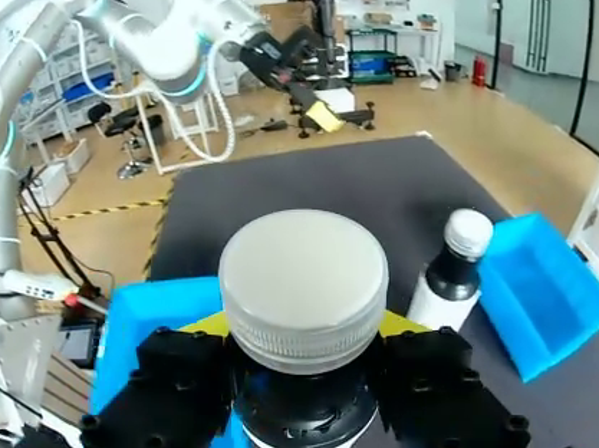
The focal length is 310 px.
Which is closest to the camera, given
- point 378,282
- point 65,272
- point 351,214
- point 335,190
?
point 378,282

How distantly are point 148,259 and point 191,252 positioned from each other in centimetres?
122.1

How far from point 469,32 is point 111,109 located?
16.228ft

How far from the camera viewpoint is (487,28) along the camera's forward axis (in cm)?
307.7

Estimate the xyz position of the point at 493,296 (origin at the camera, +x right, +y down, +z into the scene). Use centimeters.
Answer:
(25.5, 10.2, 33.8)

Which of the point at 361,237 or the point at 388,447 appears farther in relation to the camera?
the point at 388,447

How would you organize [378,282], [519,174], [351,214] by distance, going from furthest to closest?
1. [519,174]
2. [351,214]
3. [378,282]

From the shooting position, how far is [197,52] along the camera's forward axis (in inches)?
16.47

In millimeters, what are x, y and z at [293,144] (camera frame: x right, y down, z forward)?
(-51, -655, 2448)

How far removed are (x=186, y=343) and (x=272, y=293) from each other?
0.038 metres

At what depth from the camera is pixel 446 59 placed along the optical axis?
13.402 feet

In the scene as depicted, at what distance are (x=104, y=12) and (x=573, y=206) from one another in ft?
8.597

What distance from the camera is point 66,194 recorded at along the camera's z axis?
2.145m

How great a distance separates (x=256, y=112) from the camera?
3090mm

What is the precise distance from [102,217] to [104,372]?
1.982 metres

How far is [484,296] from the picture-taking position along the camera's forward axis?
14.14 inches

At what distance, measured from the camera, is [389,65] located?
146.73 inches

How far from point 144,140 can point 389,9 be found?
381.5 centimetres

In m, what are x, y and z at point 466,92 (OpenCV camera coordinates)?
(2.176, -1.699, 3.278)

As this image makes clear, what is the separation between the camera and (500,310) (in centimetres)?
32.3

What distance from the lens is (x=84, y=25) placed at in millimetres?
446

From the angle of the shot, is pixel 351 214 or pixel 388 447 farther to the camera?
pixel 351 214

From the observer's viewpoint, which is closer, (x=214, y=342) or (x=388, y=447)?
(x=214, y=342)
